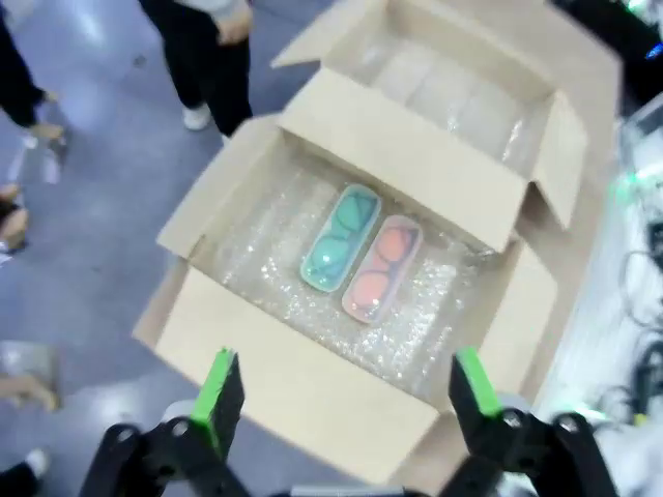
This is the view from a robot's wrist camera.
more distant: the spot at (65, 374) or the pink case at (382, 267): the spot at (65, 374)
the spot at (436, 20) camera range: 617 mm
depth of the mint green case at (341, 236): 534 mm
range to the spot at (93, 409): 1261 mm
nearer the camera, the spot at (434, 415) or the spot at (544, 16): the spot at (434, 415)
